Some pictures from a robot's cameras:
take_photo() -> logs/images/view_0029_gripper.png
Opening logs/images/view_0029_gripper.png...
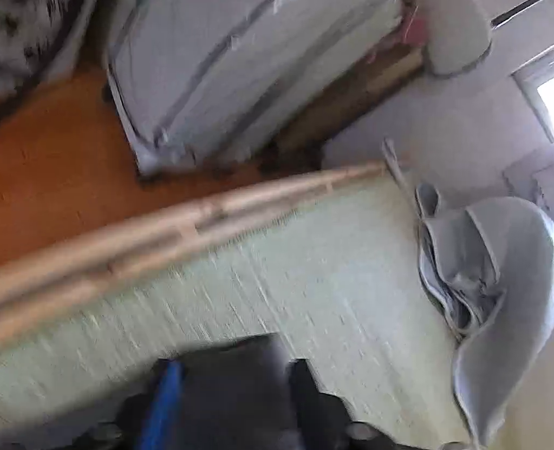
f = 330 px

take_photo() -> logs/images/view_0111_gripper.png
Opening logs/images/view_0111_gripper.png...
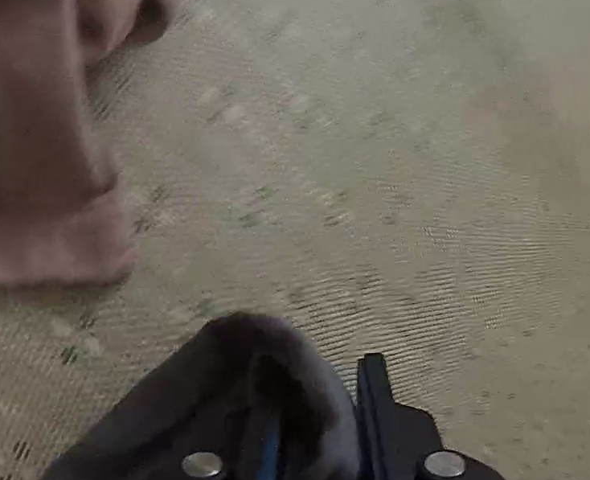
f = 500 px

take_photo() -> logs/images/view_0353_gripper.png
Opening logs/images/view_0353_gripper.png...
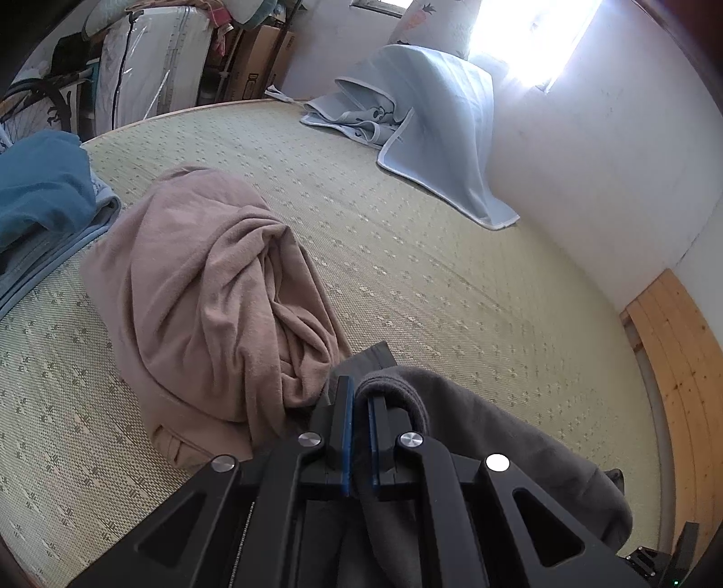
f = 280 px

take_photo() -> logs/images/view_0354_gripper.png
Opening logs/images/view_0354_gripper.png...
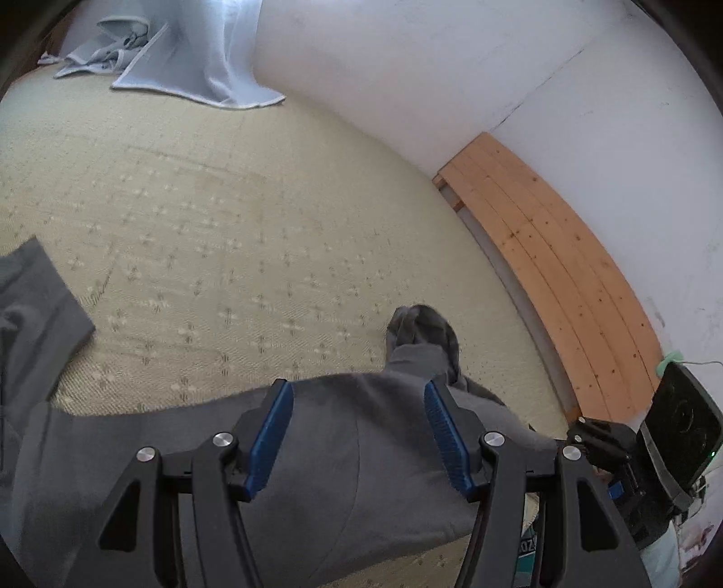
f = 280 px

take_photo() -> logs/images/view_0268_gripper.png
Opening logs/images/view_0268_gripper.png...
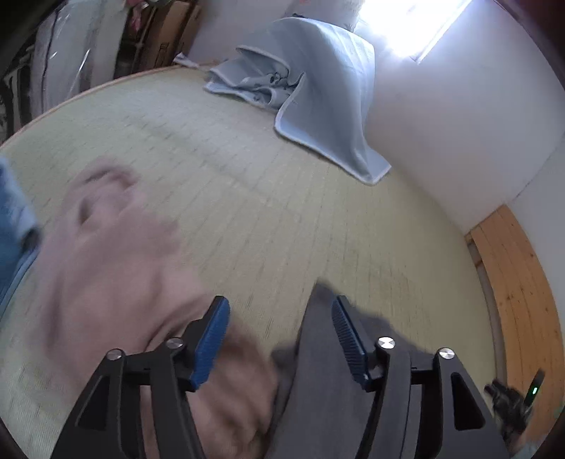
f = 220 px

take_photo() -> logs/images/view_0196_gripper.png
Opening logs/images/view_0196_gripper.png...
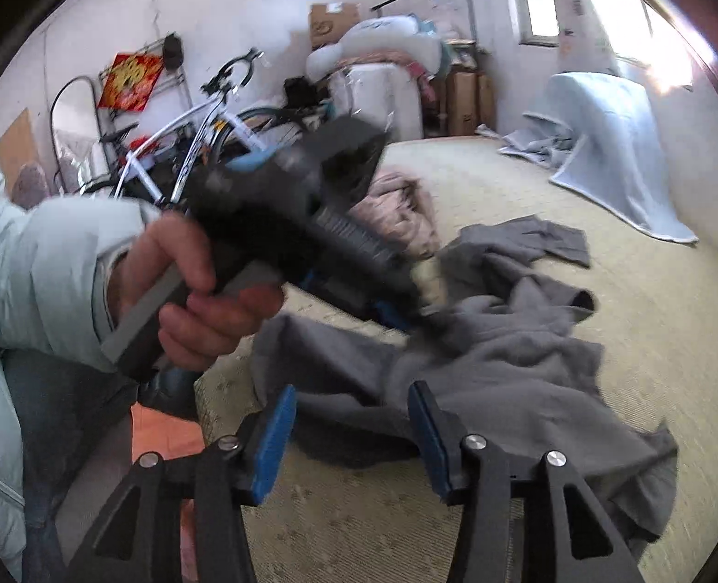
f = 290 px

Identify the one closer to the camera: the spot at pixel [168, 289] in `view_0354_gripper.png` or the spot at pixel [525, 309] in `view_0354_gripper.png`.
The spot at pixel [168, 289] in `view_0354_gripper.png` is closer to the camera.
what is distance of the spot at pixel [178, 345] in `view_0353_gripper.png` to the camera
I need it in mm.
The camera is 139 millimetres from the spot at pixel [178, 345] in `view_0353_gripper.png`.
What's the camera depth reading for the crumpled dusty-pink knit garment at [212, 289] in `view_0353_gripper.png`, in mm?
Estimated at 146 millimetres.
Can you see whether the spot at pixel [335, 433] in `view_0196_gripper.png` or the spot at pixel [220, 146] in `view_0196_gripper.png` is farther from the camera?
the spot at pixel [220, 146] in `view_0196_gripper.png`
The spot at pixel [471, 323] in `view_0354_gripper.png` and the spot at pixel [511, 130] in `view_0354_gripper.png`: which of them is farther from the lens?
My answer is the spot at pixel [511, 130] in `view_0354_gripper.png`.
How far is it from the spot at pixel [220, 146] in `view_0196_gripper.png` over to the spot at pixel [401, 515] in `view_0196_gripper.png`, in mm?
I get 1604 millimetres.
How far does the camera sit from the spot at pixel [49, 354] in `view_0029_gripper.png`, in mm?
The camera is 192 millimetres from the spot at pixel [49, 354] in `view_0029_gripper.png`.
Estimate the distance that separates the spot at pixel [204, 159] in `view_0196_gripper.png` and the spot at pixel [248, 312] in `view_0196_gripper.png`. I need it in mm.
It comes to 1610 millimetres.
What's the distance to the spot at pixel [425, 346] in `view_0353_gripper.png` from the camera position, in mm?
Looks like 293 millimetres.
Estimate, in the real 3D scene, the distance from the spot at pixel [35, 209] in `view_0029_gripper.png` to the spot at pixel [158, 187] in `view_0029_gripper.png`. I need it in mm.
Around 316 millimetres.
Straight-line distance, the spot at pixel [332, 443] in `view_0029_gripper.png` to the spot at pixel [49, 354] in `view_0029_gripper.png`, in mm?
About 226 millimetres.
